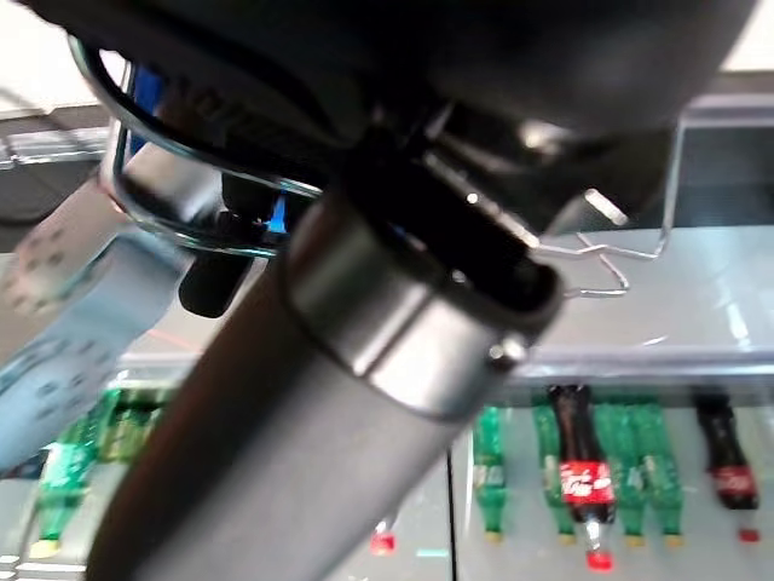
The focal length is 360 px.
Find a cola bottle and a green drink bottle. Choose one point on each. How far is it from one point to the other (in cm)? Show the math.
Cola bottle: at (584, 471), depth ~ 46.5 cm
Green drink bottle: at (662, 477), depth ~ 60.7 cm
Gap in the image plane ~ 22.2 cm
Depth gap = 60.7 - 46.5 = 14.2 cm
Straight-line distance = sqrt(gap in the image plane**2 + depth gap**2) = sqrt(22.2**2 + 14.2**2) = 26.4 cm
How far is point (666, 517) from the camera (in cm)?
60.1
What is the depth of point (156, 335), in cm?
57.8
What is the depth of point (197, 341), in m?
0.57
